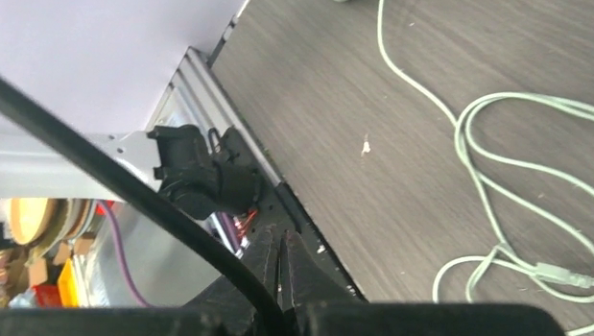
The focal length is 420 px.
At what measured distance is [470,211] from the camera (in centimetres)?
34.5

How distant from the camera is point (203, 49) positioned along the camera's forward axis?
2.392 ft

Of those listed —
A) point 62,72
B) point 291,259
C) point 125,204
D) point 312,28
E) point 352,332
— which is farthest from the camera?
point 125,204

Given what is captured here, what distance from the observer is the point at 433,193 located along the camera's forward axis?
1.218 feet

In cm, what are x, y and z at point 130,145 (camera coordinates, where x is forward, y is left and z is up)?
(40.6, 16.5, 2.2)

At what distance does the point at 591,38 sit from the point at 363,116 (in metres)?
0.199

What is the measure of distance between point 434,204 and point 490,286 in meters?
0.082

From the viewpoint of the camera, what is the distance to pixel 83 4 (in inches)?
23.19

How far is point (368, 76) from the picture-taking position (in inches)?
17.47

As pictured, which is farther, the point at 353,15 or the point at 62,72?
the point at 62,72

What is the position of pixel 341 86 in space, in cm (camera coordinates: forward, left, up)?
(46.7, -4.9, 8.9)

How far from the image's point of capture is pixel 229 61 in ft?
2.054

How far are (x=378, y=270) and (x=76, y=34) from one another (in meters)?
0.543

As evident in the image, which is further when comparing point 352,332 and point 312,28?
point 312,28

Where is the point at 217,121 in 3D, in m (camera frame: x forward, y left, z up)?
(0.617, 0.118, 0.068)

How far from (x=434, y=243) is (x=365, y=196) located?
0.282ft

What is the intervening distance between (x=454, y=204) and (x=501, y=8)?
6.67 inches

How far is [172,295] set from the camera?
0.631 m

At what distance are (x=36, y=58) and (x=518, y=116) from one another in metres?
0.629

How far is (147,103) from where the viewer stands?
0.744 m

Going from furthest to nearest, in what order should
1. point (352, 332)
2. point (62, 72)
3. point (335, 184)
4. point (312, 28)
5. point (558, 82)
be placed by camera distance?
point (62, 72)
point (312, 28)
point (335, 184)
point (558, 82)
point (352, 332)

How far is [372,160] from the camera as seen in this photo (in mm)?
421

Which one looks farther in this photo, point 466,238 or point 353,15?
point 353,15
